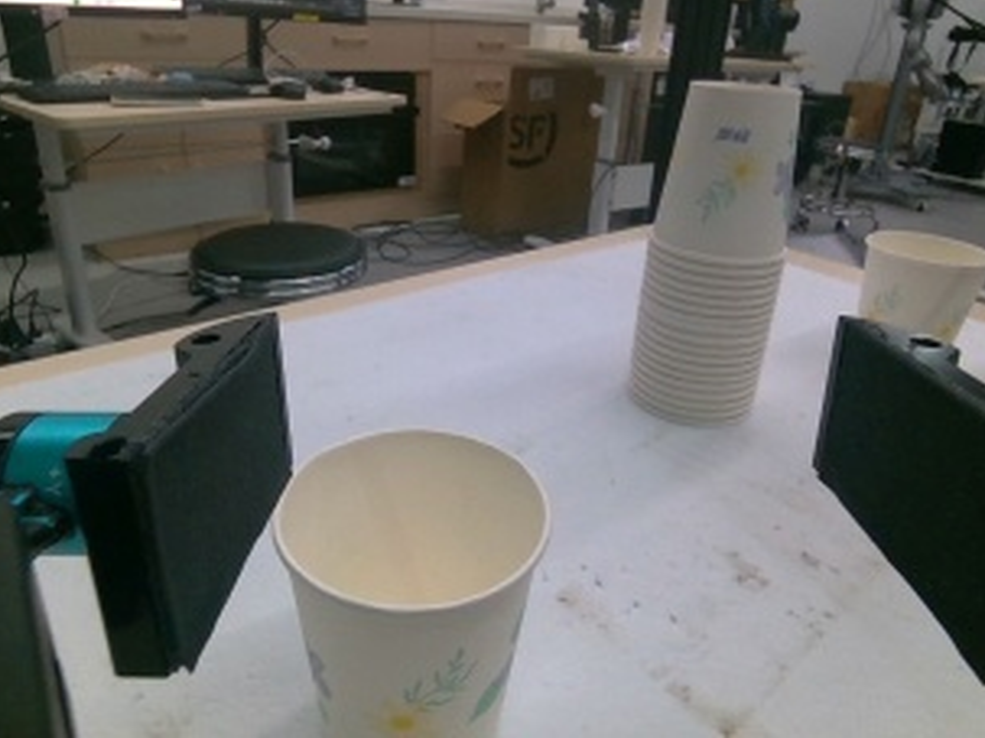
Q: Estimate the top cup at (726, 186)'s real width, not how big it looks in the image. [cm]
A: 5.7
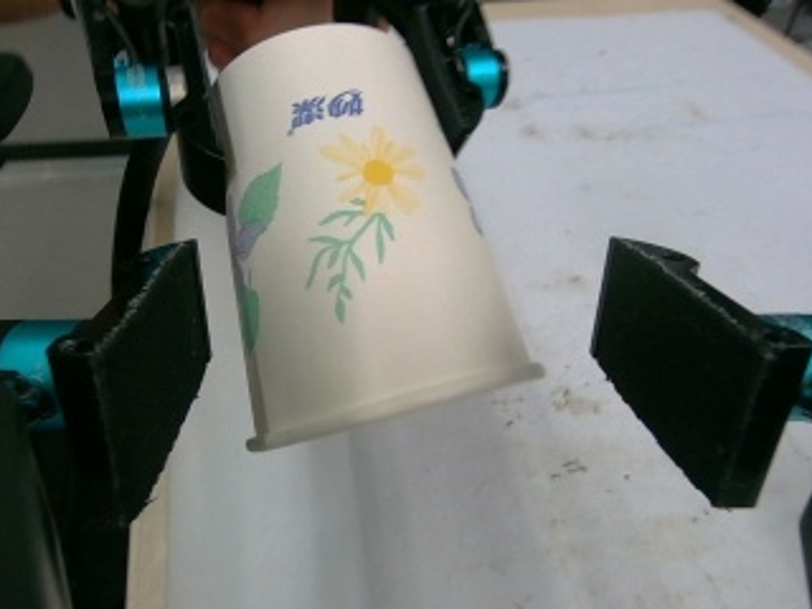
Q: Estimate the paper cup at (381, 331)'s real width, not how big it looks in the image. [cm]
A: 4.7
